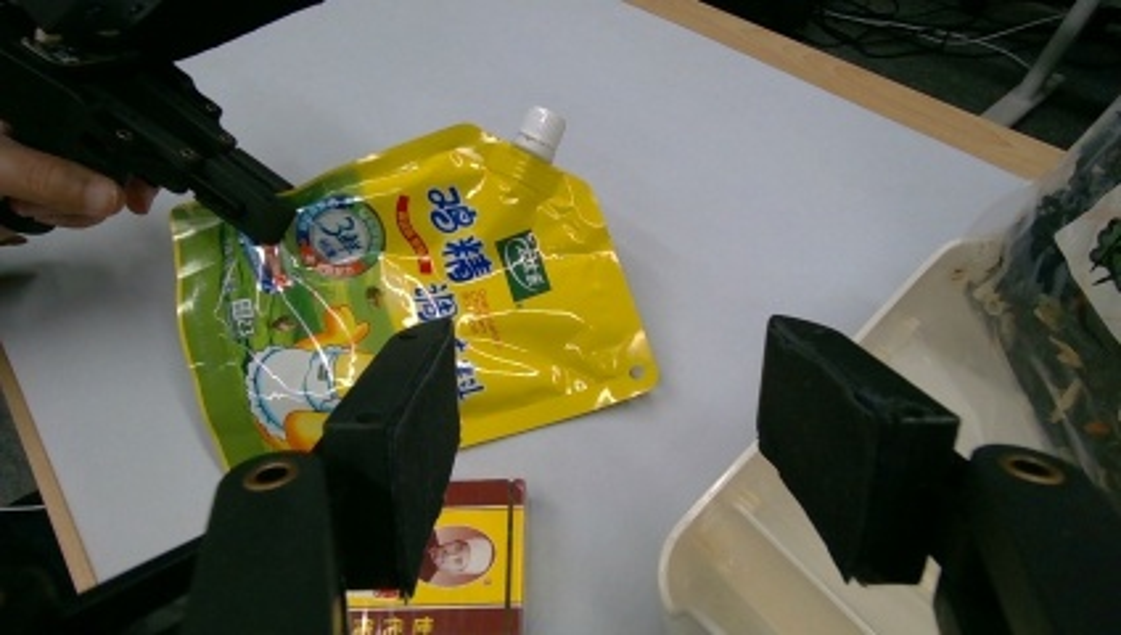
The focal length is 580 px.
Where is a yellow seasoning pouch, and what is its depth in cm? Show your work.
Pixel: (445, 231)
Opposite edges: (192, 365), (611, 243)
Size in the image = √((611 − 192)² + (365 − 243)²) = 436 px
True size ≈ 20.7 cm
Depth = focal length × true size ÷ size in the image = 580 × 20.7 ÷ 436 = 27.5 cm
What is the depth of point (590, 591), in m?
0.229
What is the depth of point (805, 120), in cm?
39.4
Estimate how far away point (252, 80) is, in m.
0.455
